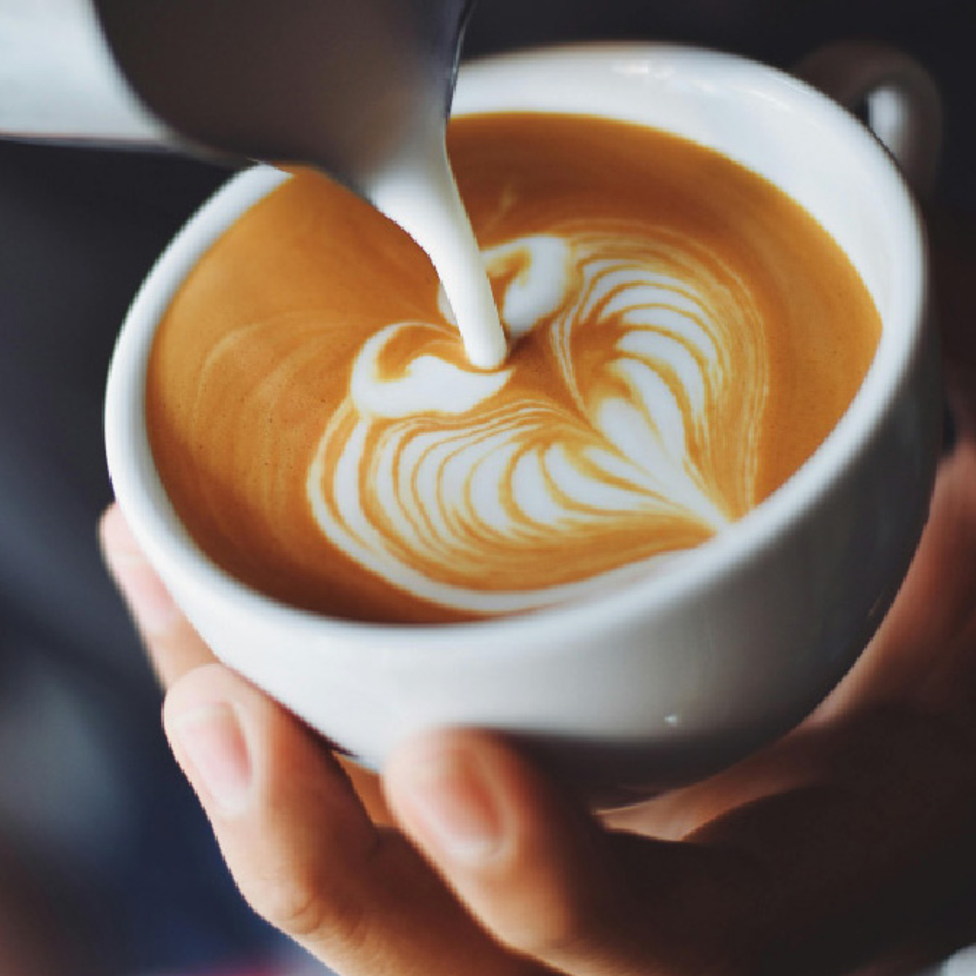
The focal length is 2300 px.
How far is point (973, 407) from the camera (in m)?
0.346
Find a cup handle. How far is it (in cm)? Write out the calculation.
Location: (885, 100)
Edges: (832, 42), (940, 166)
Apparent size = sqrt((940 - 832)^2 + (166 - 42)^2) = 164 px
Real size: about 2.3 cm
Depth = focal length * real size / apparent size = 2300 * 2.3 / 164 = 32.3 cm
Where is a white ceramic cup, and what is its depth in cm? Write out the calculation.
Location: (702, 604)
Edges: (344, 747), (934, 163)
Apparent size = sqrt((934 - 344)^2 + (747 - 163)^2) = 830 px
Real size: about 9.6 cm
Depth = focal length * real size / apparent size = 2300 * 9.6 / 830 = 26.6 cm
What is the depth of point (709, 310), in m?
0.305
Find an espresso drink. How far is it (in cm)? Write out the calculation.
Location: (522, 446)
Edges: (157, 458), (866, 291)
Apparent size = sqrt((866 - 157)^2 + (458 - 291)^2) = 728 px
Real size: about 9.5 cm
Depth = focal length * real size / apparent size = 2300 * 9.5 / 728 = 30.0 cm
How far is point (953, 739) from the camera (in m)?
0.320
